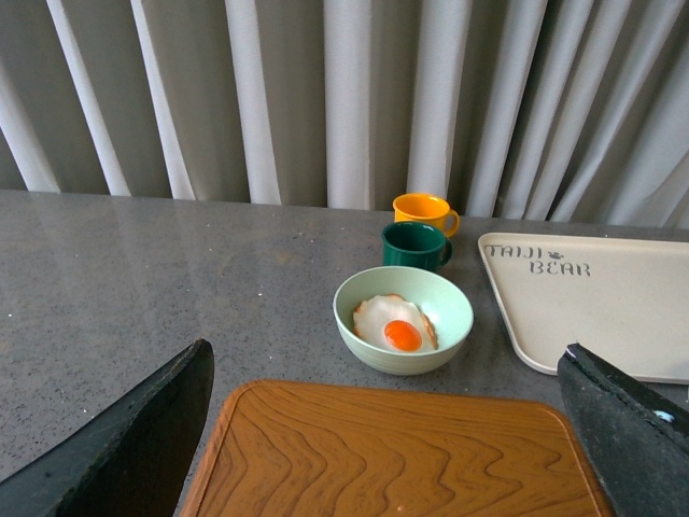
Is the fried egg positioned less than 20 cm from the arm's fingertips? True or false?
False

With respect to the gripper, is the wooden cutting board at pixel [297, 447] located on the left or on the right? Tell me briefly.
Left.

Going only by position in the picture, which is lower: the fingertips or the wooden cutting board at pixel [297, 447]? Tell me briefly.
In the picture, the wooden cutting board at pixel [297, 447] appears lower than the fingertips.

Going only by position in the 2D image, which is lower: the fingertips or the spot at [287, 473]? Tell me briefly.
The spot at [287, 473] is lower in the 2D image.

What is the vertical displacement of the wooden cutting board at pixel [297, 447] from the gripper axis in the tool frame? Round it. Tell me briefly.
A correction of 22 cm down.

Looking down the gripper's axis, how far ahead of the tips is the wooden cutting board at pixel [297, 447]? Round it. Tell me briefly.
Roughly 14 cm.

